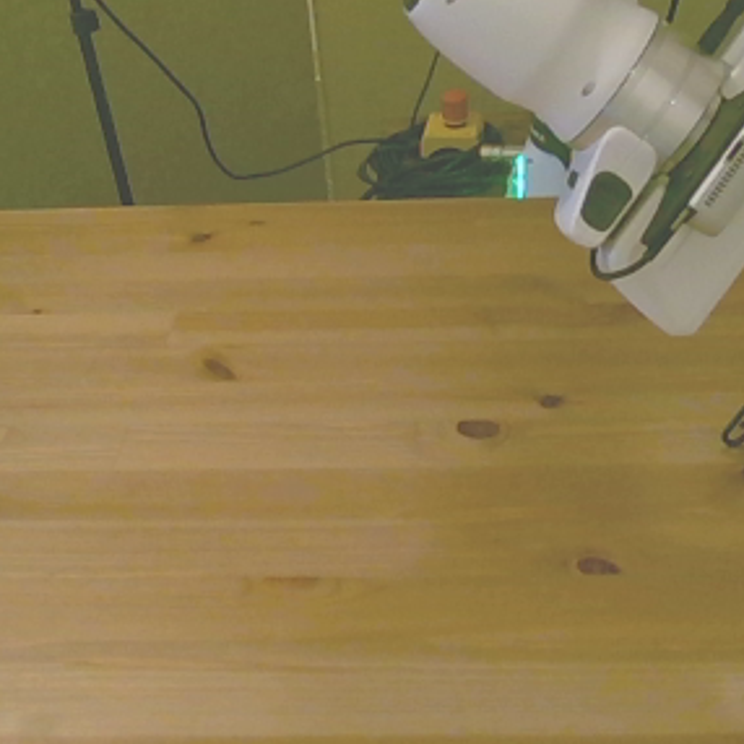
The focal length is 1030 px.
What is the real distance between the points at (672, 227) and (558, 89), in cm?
10.5
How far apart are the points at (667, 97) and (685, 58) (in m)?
0.03
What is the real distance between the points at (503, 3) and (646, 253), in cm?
16.3
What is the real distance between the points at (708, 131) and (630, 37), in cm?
6.8
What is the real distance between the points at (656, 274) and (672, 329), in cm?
3.3
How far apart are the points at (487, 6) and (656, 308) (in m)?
0.19
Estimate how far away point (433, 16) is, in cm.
55.0
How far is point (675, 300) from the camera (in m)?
0.59
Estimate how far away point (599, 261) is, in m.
0.59
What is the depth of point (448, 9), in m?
0.54
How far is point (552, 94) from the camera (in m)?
0.56
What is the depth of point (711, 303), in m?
0.59
